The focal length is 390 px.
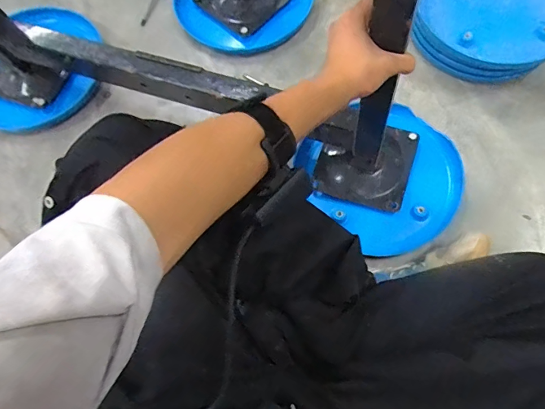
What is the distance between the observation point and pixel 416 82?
772 mm

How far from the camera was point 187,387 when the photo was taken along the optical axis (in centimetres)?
37.7

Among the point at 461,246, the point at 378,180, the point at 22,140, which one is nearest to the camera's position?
the point at 461,246

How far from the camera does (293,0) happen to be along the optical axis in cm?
86.2

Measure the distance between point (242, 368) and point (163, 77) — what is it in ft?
1.558

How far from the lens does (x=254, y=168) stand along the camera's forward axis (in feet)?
1.000

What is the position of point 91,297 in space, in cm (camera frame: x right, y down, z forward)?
(-8.8, 4.7, 20.2)

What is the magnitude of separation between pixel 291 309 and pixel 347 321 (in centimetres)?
6.6

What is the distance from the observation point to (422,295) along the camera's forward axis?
410mm

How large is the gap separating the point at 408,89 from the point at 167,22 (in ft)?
1.728

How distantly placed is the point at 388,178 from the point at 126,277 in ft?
1.767

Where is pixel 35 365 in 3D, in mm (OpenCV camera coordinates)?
(-104, 72, 181)

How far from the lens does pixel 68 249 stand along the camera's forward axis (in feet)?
0.714

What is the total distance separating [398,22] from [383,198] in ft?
1.095

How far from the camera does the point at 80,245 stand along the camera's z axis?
0.716ft

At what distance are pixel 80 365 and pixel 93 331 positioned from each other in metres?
0.018

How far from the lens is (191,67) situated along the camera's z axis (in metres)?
0.674

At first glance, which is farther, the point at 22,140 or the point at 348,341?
the point at 22,140

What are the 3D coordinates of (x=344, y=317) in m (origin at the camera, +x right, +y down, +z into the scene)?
(0.085, 0.133, 0.443)

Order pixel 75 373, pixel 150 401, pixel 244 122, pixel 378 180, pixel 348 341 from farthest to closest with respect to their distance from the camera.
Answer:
pixel 378 180 → pixel 348 341 → pixel 150 401 → pixel 244 122 → pixel 75 373

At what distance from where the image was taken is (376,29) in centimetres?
39.1

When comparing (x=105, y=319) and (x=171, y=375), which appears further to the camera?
(x=171, y=375)

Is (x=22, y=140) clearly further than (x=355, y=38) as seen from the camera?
Yes
